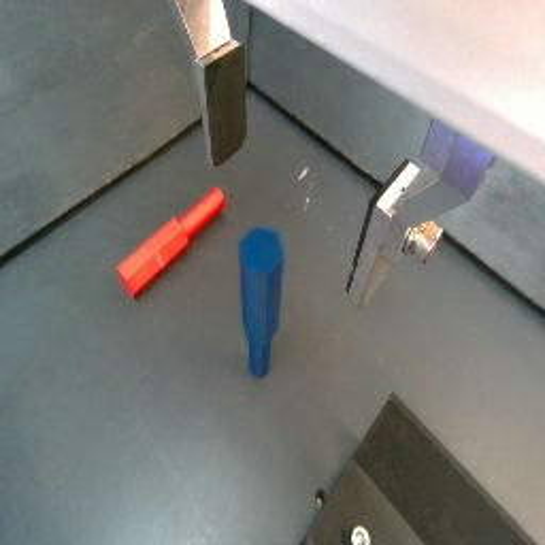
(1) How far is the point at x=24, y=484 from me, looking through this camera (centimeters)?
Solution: 20.0
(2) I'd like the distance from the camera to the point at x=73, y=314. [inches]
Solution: 10.0
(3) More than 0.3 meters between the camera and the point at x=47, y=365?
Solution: No
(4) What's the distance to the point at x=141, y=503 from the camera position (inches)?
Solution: 7.8
